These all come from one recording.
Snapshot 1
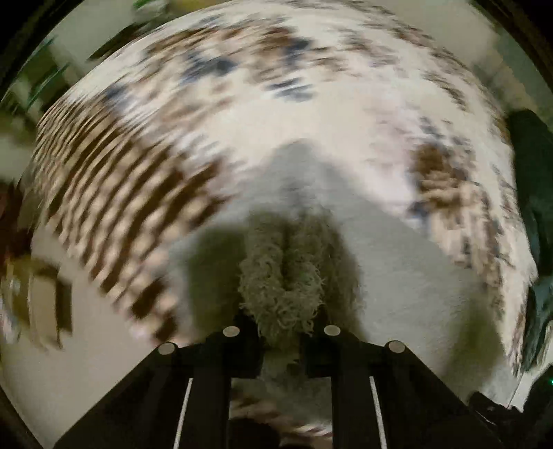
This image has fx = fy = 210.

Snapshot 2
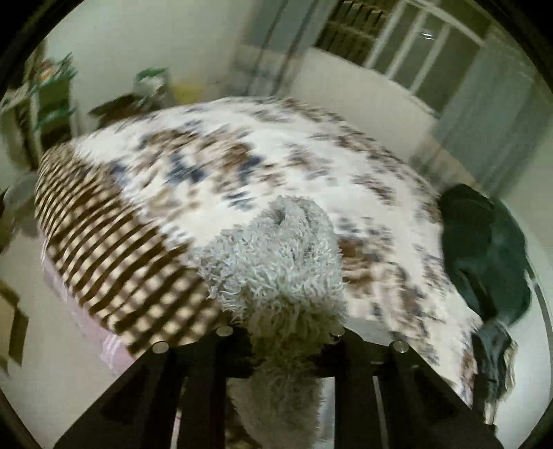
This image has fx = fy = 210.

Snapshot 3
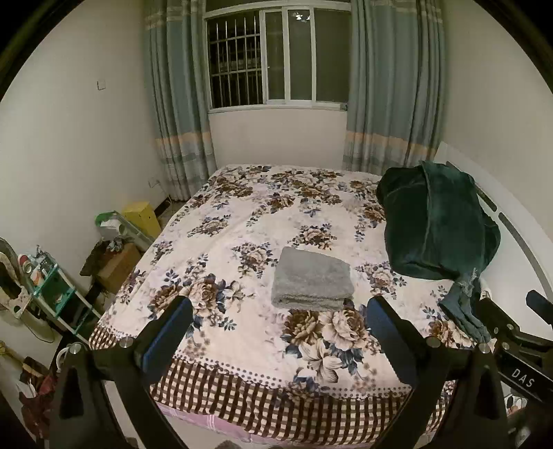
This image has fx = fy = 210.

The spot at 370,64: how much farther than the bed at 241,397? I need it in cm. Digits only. 62.6
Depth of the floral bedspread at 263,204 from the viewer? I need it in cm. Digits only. 123.1
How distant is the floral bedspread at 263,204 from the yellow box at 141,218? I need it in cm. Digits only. 109.9
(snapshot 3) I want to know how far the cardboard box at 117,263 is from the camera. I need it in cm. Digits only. 122.2
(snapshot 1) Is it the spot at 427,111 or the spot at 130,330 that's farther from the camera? spot at 427,111
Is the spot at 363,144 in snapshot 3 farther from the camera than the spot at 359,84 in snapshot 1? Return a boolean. true
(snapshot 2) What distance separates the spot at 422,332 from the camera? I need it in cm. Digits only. 39.8
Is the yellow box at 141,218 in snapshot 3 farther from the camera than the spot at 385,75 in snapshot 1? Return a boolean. true
